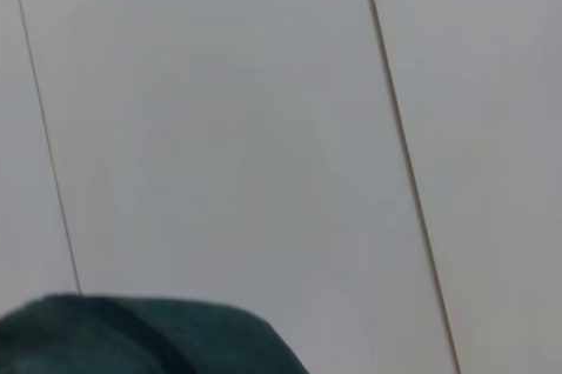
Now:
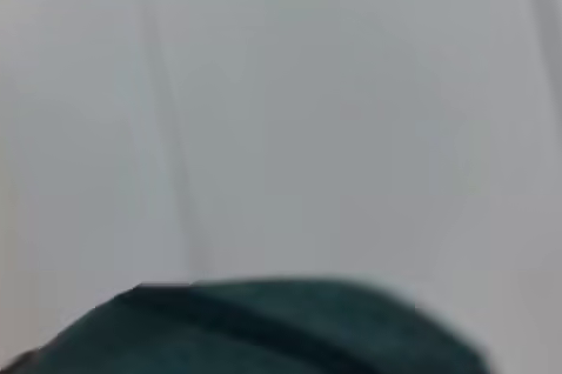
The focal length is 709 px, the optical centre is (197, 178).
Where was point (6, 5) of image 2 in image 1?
out of view
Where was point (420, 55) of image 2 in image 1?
[272, 109]
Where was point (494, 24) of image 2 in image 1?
[334, 85]
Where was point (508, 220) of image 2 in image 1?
[343, 261]
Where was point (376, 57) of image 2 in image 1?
[235, 107]
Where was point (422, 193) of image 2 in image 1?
[271, 234]
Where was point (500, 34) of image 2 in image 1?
[338, 95]
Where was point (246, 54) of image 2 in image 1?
[117, 97]
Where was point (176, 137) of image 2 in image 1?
[47, 173]
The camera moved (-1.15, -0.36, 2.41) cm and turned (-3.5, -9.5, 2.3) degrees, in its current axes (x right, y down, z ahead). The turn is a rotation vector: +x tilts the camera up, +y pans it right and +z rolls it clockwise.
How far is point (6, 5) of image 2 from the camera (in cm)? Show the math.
Match in image 1: out of view, so can't triangulate
Estimated depth: about 88.7 cm
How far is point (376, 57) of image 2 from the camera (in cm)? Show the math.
Match in image 1: (235, 107)
Lens distortion: small
Corrected for the turn = (235, 107) rotated by (3.5, 9.5, -2.3) degrees = (352, 57)
Parallax in x = 352 - 376 = -24 px
Pixels from centre = 352 - 197 = 155 px
Depth = (focal length * move right - pixels from centre * move ahead) / parallax = (709 * (-1.15) - 155 * 2.41) / (-24) = (-815.35 - 373.55) / (-24) = -1188.9 / (-24) = 49.5 cm
